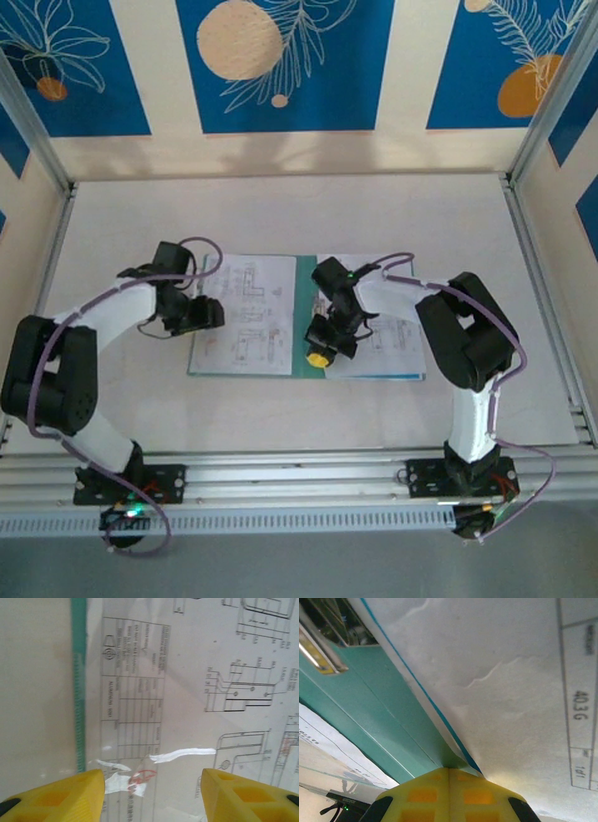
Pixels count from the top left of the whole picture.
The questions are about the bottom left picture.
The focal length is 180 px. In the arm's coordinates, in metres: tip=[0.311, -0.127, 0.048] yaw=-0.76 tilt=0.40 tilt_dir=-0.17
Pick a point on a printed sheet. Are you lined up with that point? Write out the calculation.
Printed sheet: pixel (196, 692)
Where the gripper would land: (136, 751)
Gap right in the picture ~ 0.043 m
Gap up in the picture ~ 0.038 m
Picture right, in the arm's axes = (cos(yaw), sin(yaw)) = (cos(-0.76), sin(-0.76)) = (0.725, -0.689)
Picture up, in the arm's axes = (-sin(yaw), cos(yaw)) = (0.689, 0.725)
Move = gap right * picture right + gap up * picture up = 0.043 * (0.725, -0.689) + 0.038 * (0.689, 0.725) = (0.057, -0.002) m
Goal = tip + move = (0.311, -0.127) + (0.057, -0.002) = (0.368, -0.129) m
Length of the move = sqrt(0.057**2 + (-0.002)**2) = 0.057 m
Lined up (within 0.02 m)? 0.057 >= 0.02, so no
